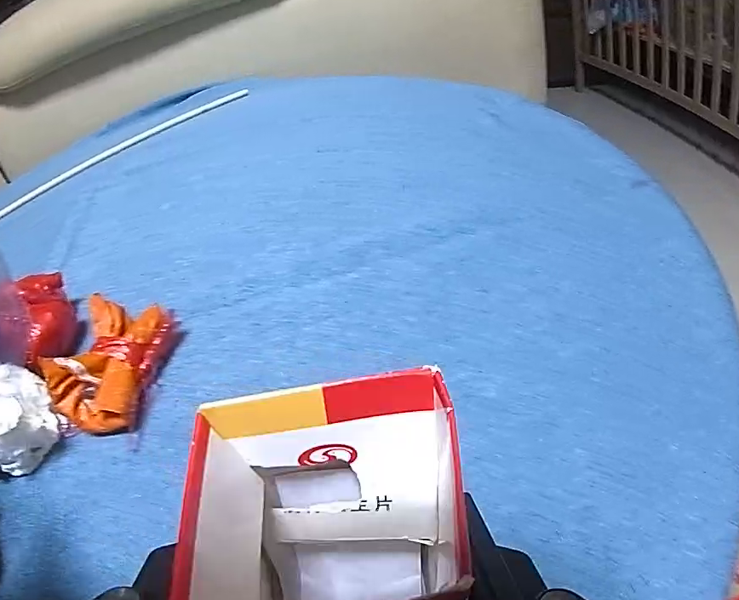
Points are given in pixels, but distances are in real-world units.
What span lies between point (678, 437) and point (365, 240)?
198 mm

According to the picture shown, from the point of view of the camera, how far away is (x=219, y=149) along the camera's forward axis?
1.598ft

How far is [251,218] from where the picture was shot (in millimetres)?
352

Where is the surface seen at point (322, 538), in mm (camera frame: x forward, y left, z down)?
(107, 10, 52)

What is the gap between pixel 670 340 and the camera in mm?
205

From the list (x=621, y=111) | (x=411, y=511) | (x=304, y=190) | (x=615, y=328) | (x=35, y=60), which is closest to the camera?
(x=411, y=511)

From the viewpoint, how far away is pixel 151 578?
0.076 m

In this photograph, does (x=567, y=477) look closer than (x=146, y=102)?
Yes

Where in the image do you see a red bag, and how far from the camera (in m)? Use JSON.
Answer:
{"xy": [44, 315], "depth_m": 0.243}

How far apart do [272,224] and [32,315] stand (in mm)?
162

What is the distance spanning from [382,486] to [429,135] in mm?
364

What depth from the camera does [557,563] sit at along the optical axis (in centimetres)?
14.1

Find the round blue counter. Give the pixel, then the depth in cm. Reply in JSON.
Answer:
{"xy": [409, 239], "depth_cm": 29.6}

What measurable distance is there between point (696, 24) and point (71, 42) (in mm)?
1871

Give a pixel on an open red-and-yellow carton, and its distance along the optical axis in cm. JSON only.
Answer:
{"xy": [325, 512], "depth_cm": 10.7}

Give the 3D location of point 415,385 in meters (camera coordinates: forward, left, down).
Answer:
(0.103, -0.009, 0.017)

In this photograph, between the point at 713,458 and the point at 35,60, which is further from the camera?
the point at 35,60

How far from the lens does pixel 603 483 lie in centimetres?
16.0

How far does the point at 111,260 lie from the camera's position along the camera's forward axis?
1.128ft

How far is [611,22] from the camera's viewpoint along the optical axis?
188.3cm
